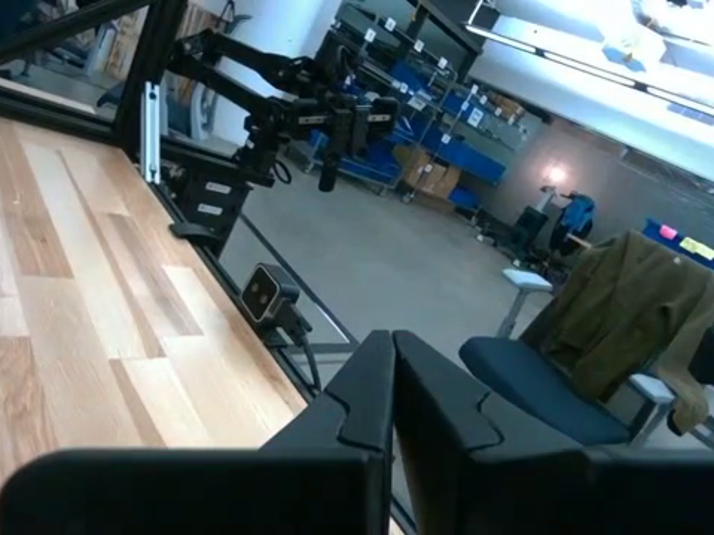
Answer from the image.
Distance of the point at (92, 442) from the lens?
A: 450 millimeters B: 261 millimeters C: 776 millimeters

B

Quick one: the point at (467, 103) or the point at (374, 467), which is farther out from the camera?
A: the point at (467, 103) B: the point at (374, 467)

A

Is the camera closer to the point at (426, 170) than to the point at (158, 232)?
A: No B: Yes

A

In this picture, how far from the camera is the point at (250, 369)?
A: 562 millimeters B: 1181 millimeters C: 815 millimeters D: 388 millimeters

D

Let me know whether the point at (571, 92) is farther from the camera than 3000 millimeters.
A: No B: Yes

B

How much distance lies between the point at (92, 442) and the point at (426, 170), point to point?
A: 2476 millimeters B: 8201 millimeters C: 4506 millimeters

C

